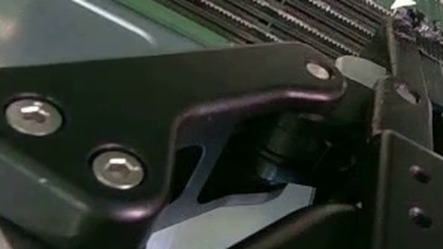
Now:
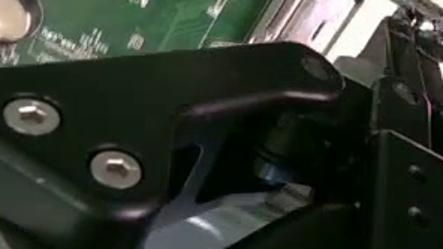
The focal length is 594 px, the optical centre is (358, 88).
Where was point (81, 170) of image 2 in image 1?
on the gripper
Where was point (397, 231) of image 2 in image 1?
on the gripper
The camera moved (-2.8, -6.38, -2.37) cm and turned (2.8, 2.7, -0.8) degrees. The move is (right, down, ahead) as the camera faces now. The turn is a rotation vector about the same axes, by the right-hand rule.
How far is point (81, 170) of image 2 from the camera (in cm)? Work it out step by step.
In image 1: it moves with the camera, so can't triangulate
Depth: about 6.9 cm
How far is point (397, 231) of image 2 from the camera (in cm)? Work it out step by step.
In image 1: it moves with the camera, so can't triangulate
Depth: about 7.8 cm
